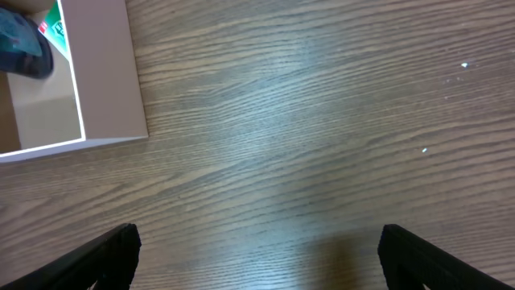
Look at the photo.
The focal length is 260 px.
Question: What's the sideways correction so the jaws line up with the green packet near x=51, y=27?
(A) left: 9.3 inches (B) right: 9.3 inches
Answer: A

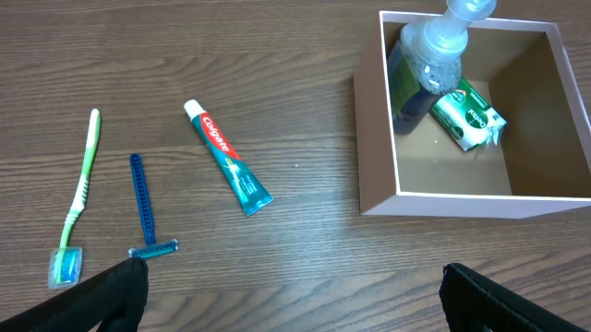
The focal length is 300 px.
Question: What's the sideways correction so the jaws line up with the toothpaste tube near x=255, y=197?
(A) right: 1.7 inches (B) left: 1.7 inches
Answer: B

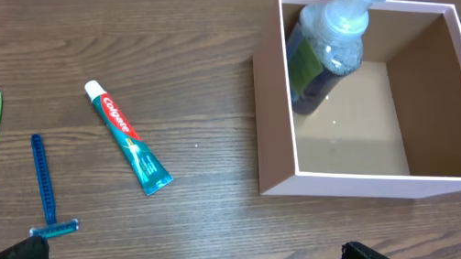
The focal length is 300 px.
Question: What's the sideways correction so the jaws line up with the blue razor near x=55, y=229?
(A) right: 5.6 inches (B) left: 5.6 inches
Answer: B

